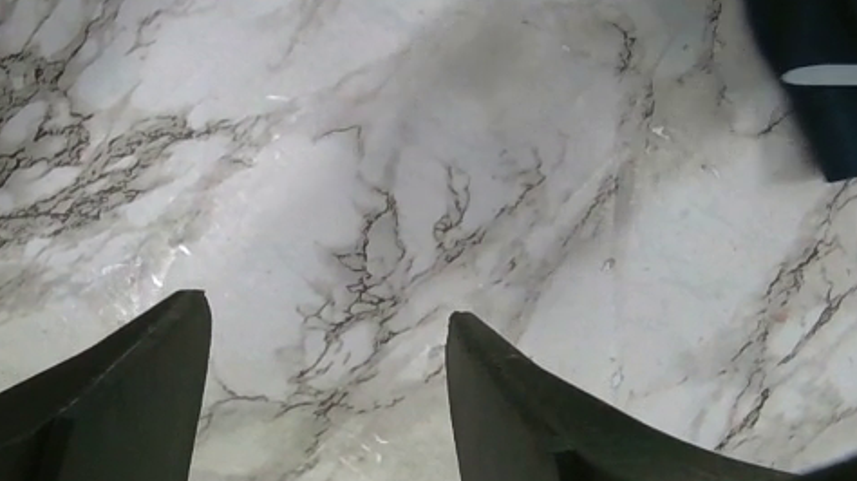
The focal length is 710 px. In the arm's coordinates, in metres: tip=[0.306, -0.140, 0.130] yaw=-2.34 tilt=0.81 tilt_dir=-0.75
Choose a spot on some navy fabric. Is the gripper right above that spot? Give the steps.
Navy fabric: at (818, 6)
Going straight down, the gripper lands at: (332, 273)
Gap right in the picture: about 0.160 m
Gap up in the picture: about 0.089 m
Picture right, in the arm's axes = (cos(yaw), sin(yaw)) = (cos(-2.34), sin(-2.34)) = (-0.696, -0.718)
Picture up, in the arm's axes = (-sin(yaw), cos(yaw)) = (0.718, -0.696)
Move = gap right * picture right + gap up * picture up = 0.160 * (-0.696, -0.718) + 0.089 * (0.718, -0.696) = (-0.047, -0.177) m
Goal = tip + move = (0.306, -0.140) + (-0.047, -0.177) = (0.259, -0.317) m
Distance to move = sqrt((-0.047)^2 + (-0.177)^2) = 0.183 m
Lined up (within 0.02 m)? 0.183 >= 0.02, so no
